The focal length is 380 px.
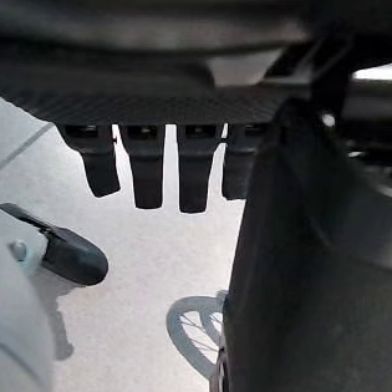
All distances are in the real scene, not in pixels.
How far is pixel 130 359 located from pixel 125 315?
7.4 cm

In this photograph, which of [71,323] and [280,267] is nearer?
[280,267]

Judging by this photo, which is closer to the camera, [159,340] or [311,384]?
[311,384]

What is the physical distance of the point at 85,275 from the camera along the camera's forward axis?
0.58 metres

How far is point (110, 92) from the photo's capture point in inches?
2.56

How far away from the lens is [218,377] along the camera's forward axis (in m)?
0.08

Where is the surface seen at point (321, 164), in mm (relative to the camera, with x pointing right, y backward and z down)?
(15, -46, -4)

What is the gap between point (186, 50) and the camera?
53 millimetres

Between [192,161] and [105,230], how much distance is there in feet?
1.60

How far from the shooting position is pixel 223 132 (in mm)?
125

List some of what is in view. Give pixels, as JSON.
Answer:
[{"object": "wheelchair wheel", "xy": [196, 330]}]

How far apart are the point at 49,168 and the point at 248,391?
0.59m

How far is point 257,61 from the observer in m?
0.06

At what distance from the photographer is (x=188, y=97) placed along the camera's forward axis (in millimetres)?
68

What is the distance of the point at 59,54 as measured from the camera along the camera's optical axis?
0.177ft

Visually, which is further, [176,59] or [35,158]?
[35,158]

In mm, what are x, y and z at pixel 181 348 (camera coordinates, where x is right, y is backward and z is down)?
(-25, -615, 262)

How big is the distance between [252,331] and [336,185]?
0.03 metres
